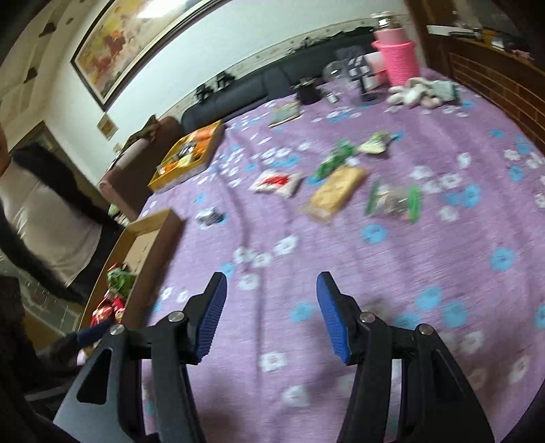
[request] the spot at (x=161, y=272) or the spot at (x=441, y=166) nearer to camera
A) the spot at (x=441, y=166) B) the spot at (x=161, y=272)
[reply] A) the spot at (x=441, y=166)
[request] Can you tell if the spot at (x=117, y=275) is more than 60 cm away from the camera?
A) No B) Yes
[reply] A) No
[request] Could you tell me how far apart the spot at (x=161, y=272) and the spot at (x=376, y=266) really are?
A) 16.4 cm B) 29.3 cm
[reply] B) 29.3 cm
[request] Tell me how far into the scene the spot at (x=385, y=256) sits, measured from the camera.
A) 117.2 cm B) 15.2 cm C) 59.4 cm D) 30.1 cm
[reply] B) 15.2 cm
